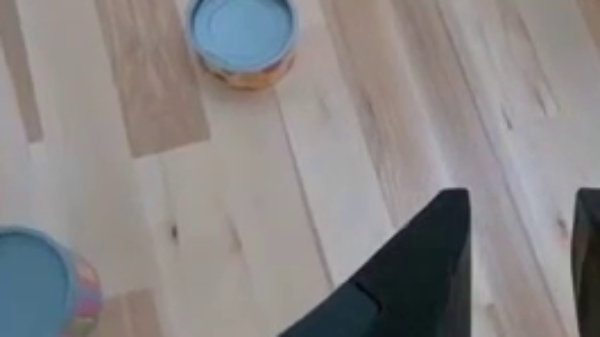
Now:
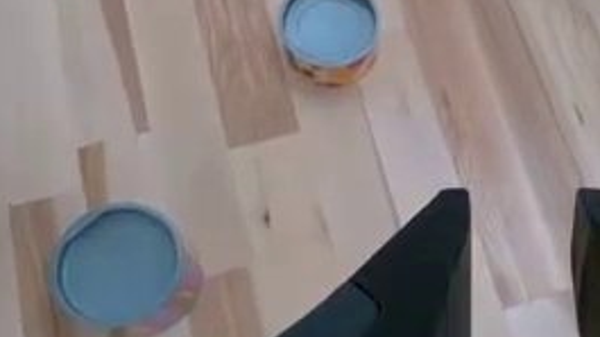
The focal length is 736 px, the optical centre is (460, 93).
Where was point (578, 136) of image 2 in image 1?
[506, 142]
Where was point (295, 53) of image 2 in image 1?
[205, 55]
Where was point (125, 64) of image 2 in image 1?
[15, 66]
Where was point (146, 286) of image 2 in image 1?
[33, 317]
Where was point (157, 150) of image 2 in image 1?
[51, 161]
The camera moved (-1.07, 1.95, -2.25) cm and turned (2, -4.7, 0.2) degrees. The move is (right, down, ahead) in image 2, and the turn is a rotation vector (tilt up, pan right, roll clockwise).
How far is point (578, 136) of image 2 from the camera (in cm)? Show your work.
Same point in image 1: (506, 142)
Lens distortion: small
With the camera's turn undone = (506, 142) rotated by (-2, 4.7, -0.2) degrees = (568, 168)
Parallax in y = 168 - 136 = 32 px
Pixels from centre = 168 - 93 = 75 px
Depth = (focal length · move down - pixels from centre · move ahead) / parallax = (736 · 1.95 - 75 · (-2.25)) / 32 = (1435.2 - (-168.75)) / 32 = 1603.95 / 32 = 50.1 cm
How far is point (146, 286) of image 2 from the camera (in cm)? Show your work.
Same point in image 1: (33, 317)
Lens distortion: small
With the camera's turn undone = (33, 317) rotated by (-2, 4.7, -0.2) degrees = (107, 337)
Parallax in y = 337 - 286 = 51 px
Pixels from centre = 337 - 93 = 244 px
Depth = (focal length · move down - pixels from centre · move ahead) / parallax = (736 · 1.95 - 244 · (-2.25)) / 51 = (1435.2 - (-549)) / 51 = 1984.2 / 51 = 38.9 cm
